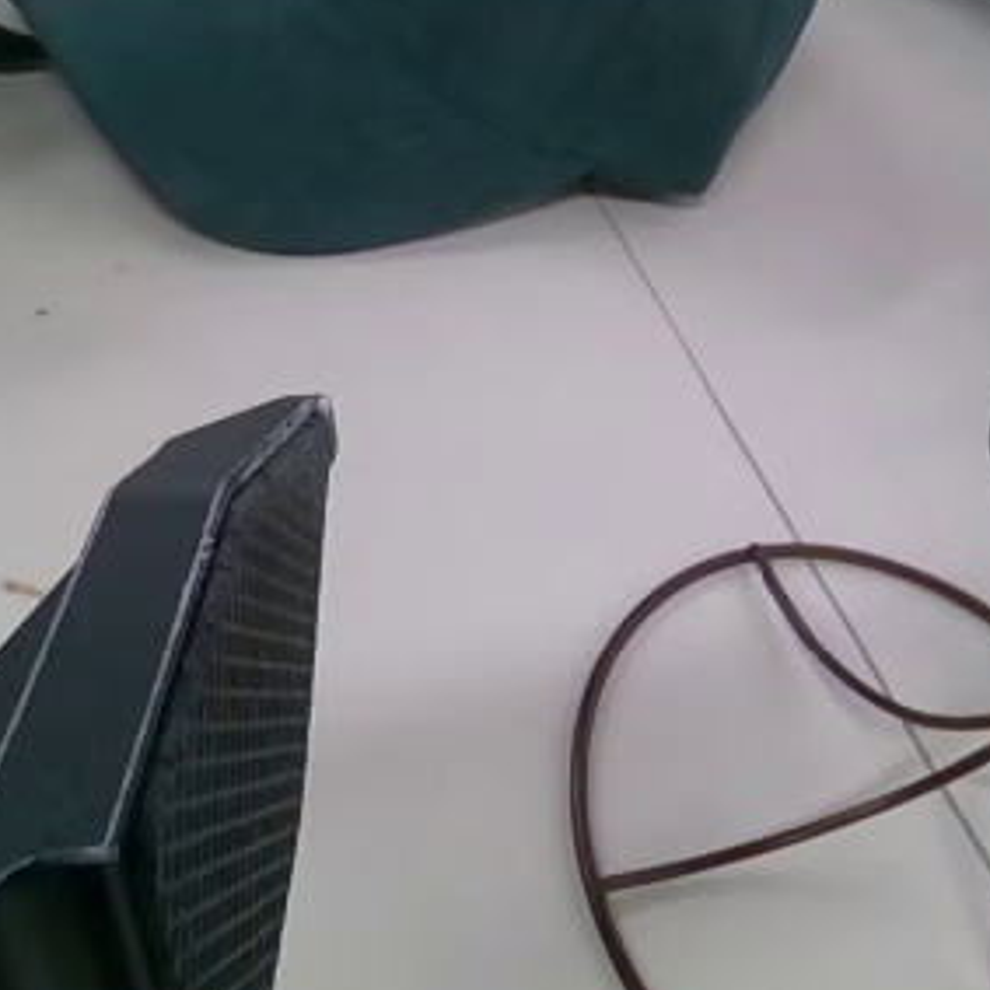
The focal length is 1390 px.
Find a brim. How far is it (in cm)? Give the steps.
Position in the image: (239, 92)
Edges: (169, 204), (336, 15)
Size in pixels = √((336 − 169)² + (204 − 15)²) = 252 px
True size ≈ 6.9 cm
Distance = focal length × true size / size in pixels = 1390 × 6.9 / 252 = 38.1 cm
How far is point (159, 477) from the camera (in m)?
0.08
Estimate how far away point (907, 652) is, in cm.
34.0
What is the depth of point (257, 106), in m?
0.37
